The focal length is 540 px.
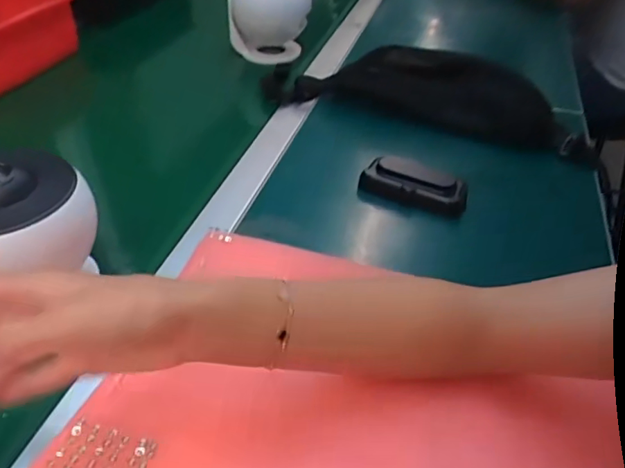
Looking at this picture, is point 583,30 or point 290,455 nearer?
point 290,455

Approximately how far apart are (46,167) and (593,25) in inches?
37.48

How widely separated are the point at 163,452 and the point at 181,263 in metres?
0.184

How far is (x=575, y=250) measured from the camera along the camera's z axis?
0.579 metres

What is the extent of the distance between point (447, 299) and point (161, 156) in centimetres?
89.6

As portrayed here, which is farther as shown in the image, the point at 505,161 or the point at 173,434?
the point at 505,161

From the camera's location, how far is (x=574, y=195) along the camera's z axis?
1.849 ft

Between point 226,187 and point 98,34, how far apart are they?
545mm

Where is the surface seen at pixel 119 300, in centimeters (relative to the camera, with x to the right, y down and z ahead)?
(-9.2, 3.2, 25.9)

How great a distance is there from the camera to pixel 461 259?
0.582m

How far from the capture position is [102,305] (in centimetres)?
25.3

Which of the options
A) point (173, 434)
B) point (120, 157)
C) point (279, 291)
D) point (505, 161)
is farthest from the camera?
point (120, 157)

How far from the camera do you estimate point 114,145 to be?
1053mm

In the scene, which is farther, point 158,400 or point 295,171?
point 295,171

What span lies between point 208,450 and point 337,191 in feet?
1.011

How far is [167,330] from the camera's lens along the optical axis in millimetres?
272

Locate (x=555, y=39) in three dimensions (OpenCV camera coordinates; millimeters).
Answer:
(438, -350, 976)

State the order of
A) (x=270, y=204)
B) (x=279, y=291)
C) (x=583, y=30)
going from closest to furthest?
(x=279, y=291)
(x=270, y=204)
(x=583, y=30)

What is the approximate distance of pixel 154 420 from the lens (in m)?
0.339

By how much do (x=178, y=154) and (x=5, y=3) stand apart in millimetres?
421

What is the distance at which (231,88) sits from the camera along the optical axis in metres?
0.987

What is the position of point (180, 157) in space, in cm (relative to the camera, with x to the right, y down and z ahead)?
(-27.7, -16.0, 113.5)

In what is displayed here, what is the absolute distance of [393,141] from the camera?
2.001ft
